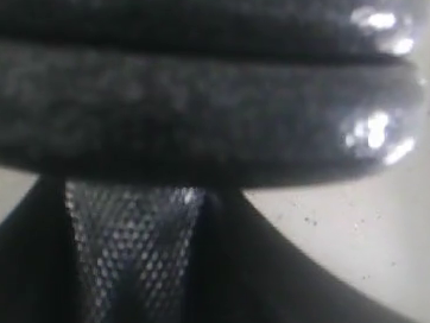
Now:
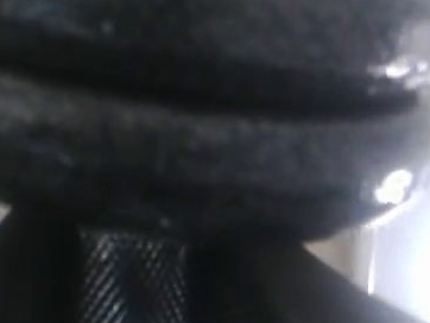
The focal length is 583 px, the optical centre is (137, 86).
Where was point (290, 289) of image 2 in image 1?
on the gripper
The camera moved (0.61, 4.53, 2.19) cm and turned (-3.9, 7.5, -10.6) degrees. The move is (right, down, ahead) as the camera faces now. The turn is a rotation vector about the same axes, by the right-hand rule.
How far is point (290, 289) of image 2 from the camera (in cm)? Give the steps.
In image 1: it moves with the camera, so can't triangulate
Estimated depth ≈ 7.5 cm
